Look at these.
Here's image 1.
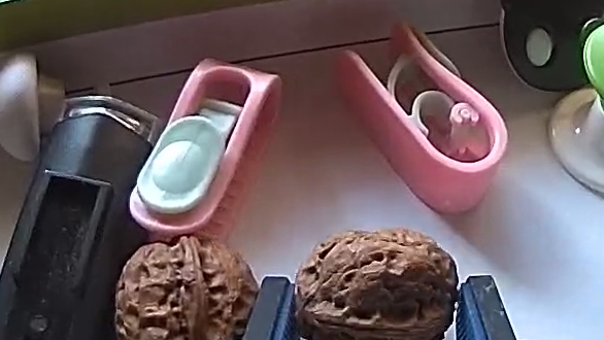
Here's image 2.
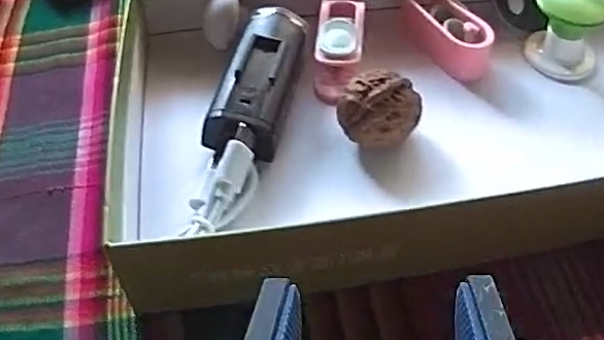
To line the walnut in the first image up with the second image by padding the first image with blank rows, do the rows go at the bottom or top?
Bottom

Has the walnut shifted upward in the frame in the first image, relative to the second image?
No

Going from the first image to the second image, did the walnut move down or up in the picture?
Up

